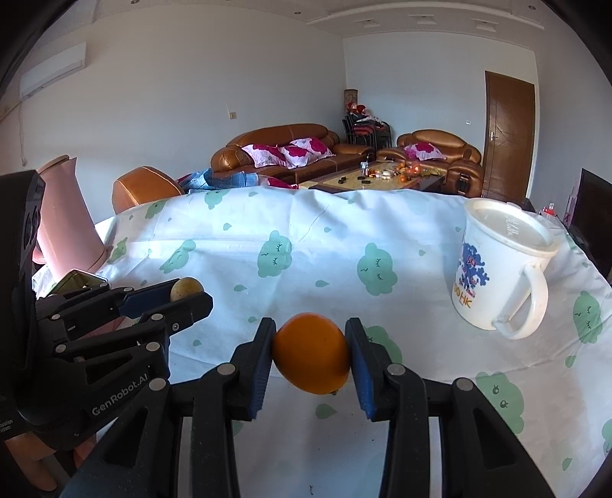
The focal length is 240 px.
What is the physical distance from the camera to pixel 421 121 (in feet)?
9.961

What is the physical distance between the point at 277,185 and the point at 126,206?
102.5cm

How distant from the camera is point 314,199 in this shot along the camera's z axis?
0.300 m

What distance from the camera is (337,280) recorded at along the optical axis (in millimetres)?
243

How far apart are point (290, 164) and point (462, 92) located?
10.081 feet

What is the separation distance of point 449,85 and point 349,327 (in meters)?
4.277

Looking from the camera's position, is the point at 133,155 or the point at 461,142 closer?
the point at 133,155

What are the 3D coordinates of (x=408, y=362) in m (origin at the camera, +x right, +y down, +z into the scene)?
(0.075, 0.074, 0.155)

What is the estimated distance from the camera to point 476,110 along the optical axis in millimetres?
2346

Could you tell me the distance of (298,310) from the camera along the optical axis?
0.210m

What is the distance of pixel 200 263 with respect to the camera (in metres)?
0.281

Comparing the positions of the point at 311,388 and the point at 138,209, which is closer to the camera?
the point at 311,388

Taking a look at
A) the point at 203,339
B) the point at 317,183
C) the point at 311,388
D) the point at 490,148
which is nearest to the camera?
the point at 311,388

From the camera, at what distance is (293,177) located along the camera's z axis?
215.2 cm

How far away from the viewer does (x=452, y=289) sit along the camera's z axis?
0.212m

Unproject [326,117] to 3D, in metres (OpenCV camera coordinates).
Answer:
(0.312, -2.500, 3.441)

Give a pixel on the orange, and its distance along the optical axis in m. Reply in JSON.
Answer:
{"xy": [311, 354], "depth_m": 0.093}

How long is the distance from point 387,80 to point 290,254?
14.362 ft
